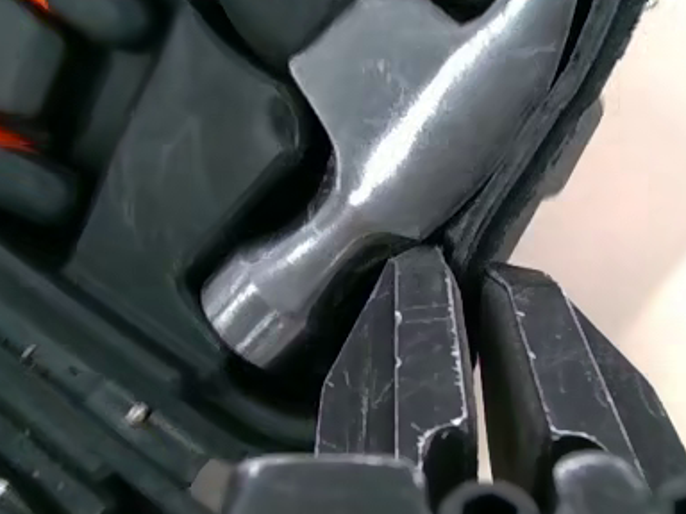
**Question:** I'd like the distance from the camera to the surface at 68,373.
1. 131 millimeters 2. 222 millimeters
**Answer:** 1. 131 millimeters

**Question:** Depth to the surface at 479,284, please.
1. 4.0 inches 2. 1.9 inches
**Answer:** 1. 4.0 inches

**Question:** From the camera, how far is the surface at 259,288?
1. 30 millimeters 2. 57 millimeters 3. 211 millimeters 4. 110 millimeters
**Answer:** 4. 110 millimeters

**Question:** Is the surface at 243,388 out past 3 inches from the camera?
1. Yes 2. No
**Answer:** 1. Yes

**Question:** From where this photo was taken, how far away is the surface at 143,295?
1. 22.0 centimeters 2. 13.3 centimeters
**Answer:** 2. 13.3 centimeters

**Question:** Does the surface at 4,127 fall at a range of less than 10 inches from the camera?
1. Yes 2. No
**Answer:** 1. Yes

